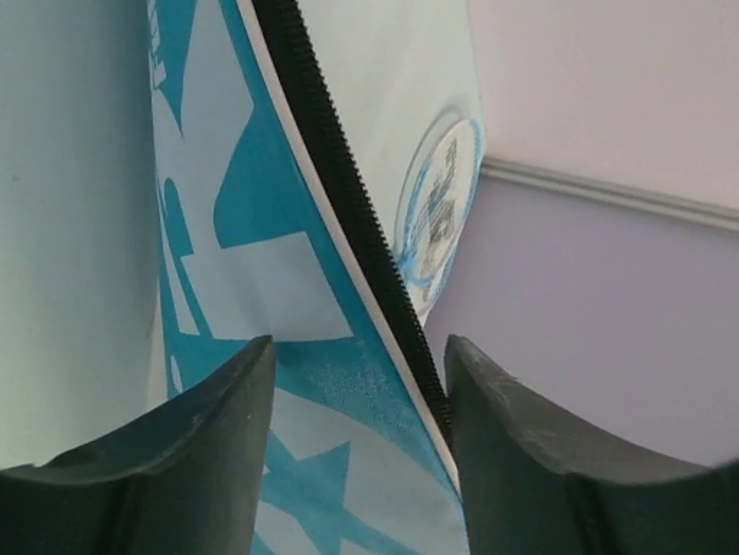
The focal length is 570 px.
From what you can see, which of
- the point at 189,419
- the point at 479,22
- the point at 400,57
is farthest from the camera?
the point at 479,22

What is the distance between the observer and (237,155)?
13.7 centimetres

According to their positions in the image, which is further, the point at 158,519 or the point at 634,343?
the point at 634,343

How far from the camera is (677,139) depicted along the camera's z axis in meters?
0.76

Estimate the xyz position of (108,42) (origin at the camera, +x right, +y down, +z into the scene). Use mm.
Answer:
(-108, -97, 230)

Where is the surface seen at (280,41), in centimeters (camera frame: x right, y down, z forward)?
(-1.9, -4.9, 11.7)

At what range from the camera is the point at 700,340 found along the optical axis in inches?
34.17

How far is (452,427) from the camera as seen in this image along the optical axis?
12.8cm

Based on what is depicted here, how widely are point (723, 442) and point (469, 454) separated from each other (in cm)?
89.3

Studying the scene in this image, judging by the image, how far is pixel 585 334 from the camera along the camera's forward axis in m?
0.92

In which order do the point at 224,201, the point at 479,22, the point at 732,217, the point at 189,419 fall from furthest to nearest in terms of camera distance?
the point at 732,217
the point at 479,22
the point at 224,201
the point at 189,419

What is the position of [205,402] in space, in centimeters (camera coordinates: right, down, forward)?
(-2.8, 2.1, 9.7)

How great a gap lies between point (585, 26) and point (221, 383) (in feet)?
2.11

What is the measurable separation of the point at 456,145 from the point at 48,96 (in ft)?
1.82

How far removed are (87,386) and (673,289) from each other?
0.88 metres

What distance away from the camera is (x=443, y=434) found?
0.14 m

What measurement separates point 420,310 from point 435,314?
0.15m

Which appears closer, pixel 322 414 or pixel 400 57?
pixel 322 414

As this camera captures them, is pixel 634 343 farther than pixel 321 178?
Yes

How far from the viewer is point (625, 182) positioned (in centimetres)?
92.1

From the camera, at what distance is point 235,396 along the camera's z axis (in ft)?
0.34

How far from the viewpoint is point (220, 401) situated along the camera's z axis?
98mm

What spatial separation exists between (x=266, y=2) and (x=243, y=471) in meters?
0.09
